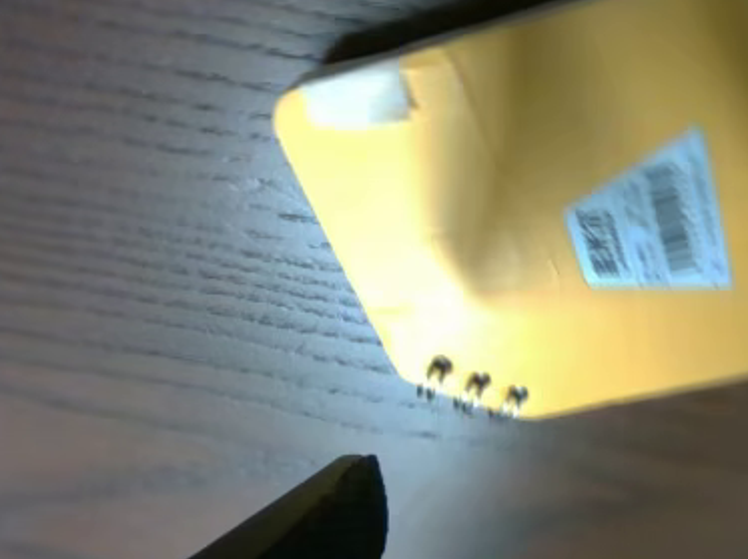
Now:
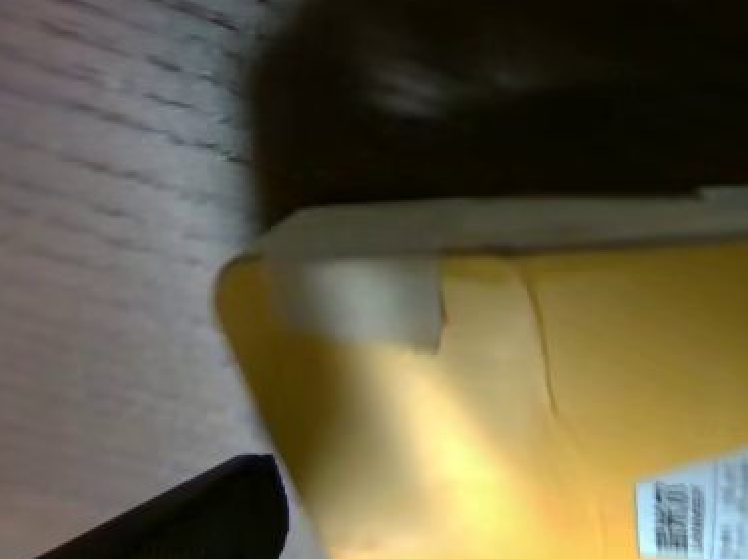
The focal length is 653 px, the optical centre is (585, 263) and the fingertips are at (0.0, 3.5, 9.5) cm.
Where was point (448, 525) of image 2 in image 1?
[441, 280]
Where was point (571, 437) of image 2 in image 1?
[510, 179]
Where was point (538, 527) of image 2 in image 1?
[507, 268]
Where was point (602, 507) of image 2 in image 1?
[547, 241]
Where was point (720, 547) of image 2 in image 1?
[642, 267]
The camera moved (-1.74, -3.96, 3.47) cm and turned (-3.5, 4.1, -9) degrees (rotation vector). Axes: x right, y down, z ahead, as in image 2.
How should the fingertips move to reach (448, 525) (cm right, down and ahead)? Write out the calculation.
In image 1: (441, 280)
Lens distortion: small
Without the rotation = (441, 280) rotated by (3.5, -4.1, 9) degrees = (393, 213)
Disparity in y = 213 − 525 = -312 px
Pixels from centre = 213 − 263 = -50 px
Depth = (focal length × move down − pixels from centre × move ahead) / disparity = (653 × (-3.96) − (-50) × 3.47) / (-312) = (-2585.88 − (-173.5)) / (-312) = -2412.38 / (-312) = 7.7 cm
Right of the camera = (x − centre x) × depth / focal length = (448 − 585) × 7.7 / 653 = -1.6 cm
Down from the camera = (y − centre y) × depth / focal length = (525 − 263) × 7.7 / 653 = 3.1 cm
From the fingertips = (right, down, depth) − fingertips = (-1.6, 3.1, 7.7) − (0.0, 3.5, 9.5) = (-1.6, -0.4, -1.8) cm
If I closed now, would that point be between the fingertips? maybe
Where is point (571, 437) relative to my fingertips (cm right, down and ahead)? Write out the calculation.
In image 1: (510, 179)
Lens distortion: small
Without the rotation = (510, 179) rotated by (3.5, -4.1, 9) degrees = (479, 122)
Disparity in y = 122 − 437 = -315 px
Pixels from centre = 122 − 263 = -141 px
Depth = (focal length × move down − pixels from centre × move ahead) / disparity = (653 × (-3.96) − (-141) × 3.47) / (-315) = (-2585.88 − (-489.27)) / (-315) = -2096.61 / (-315) = 6.7 cm
Right of the camera = (x − centre x) × depth / focal length = (571 − 585) × 6.7 / 653 = -0.1 cm
Down from the camera = (y − centre y) × depth / focal length = (437 − 263) × 6.7 / 653 = 1.8 cm
From the fingertips = (right, down, depth) − fingertips = (-0.1, 1.8, 6.7) − (0.0, 3.5, 9.5) = (-0.1, -1.7, -2.8) cm
If I closed now, would that point be between the fingertips? no
